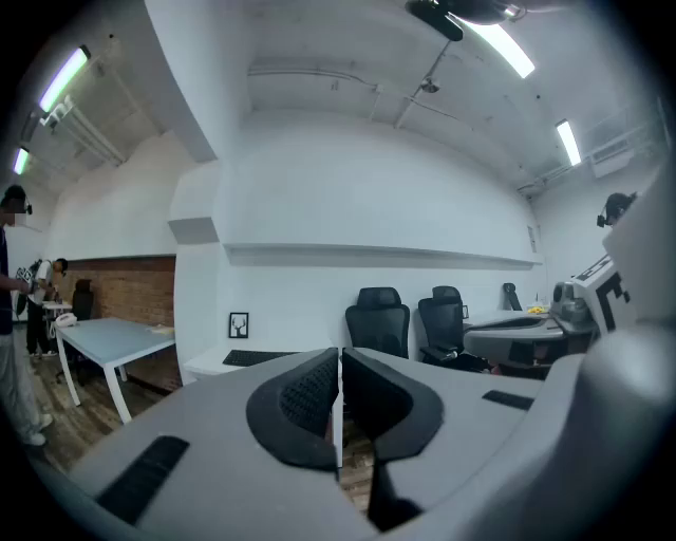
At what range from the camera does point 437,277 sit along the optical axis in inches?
58.93

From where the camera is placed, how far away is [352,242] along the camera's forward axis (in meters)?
1.21

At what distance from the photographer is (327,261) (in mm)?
1320

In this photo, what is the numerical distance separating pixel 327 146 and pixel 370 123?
2.456 ft

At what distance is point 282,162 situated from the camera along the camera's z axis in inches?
47.28

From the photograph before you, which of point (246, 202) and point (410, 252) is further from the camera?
point (410, 252)

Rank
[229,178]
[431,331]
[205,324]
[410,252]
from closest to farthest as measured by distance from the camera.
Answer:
[205,324] → [229,178] → [431,331] → [410,252]

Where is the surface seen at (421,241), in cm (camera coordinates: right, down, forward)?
(74.8, -25.2, 133.9)

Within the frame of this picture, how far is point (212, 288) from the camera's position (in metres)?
0.95

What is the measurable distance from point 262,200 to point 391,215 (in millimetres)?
1073

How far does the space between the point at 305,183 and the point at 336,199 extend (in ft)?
0.95

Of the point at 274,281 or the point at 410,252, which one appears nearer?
the point at 274,281

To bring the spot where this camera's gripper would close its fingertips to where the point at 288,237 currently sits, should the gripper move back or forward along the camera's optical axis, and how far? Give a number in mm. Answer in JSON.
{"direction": "forward", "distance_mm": 1017}

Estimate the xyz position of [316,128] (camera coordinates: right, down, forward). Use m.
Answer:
(-0.238, -1.461, 1.326)

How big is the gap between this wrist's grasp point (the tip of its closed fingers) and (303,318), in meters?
1.20

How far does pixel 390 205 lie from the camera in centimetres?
132.4

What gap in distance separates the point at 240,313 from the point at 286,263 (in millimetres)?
547

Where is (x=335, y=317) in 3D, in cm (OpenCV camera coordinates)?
(-3.2, 39.4, 126.7)

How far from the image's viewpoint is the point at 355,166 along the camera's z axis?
132.5 cm

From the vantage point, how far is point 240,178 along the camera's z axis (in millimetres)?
1111

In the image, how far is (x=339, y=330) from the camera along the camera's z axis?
1259 millimetres

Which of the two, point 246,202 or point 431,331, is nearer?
point 246,202

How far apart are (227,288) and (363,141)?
1913 mm

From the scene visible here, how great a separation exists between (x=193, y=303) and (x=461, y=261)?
2592mm

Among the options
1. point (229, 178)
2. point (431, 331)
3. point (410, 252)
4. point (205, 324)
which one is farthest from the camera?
point (410, 252)

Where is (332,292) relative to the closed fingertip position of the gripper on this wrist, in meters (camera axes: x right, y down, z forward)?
(-0.066, 0.134, 1.182)

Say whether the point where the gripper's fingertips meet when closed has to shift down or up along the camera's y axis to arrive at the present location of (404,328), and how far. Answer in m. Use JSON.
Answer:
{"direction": "down", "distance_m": 0.416}
